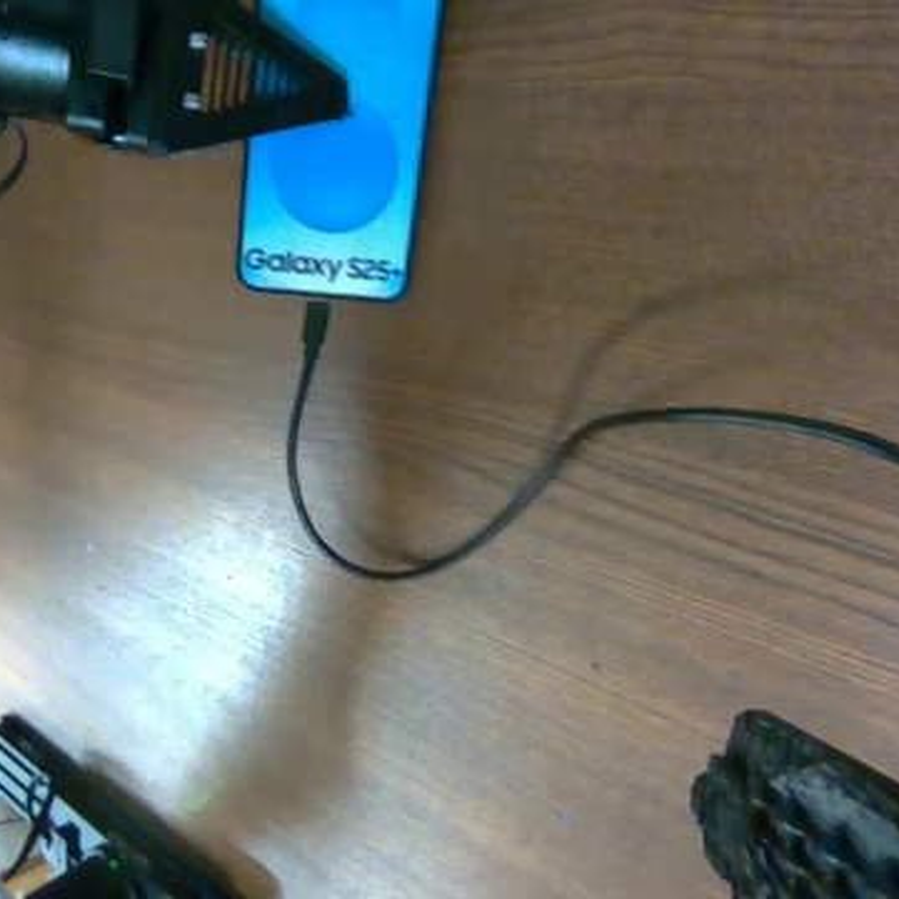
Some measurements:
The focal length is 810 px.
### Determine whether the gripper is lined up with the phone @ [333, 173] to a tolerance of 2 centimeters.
No

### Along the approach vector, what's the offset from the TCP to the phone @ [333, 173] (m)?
The phone @ [333, 173]: 0.299 meters.

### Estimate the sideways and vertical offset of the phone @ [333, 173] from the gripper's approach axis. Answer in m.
It's 0.005 meters to the left and 0.034 meters up in the gripper's frame.

